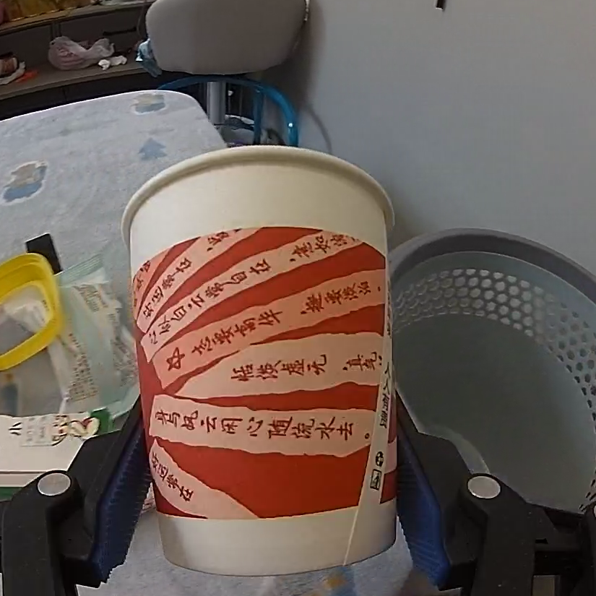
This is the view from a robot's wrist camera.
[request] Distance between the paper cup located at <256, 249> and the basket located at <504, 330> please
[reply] 0.39 metres
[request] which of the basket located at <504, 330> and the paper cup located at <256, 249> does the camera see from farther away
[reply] The basket
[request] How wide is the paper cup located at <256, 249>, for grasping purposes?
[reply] 0.05 metres
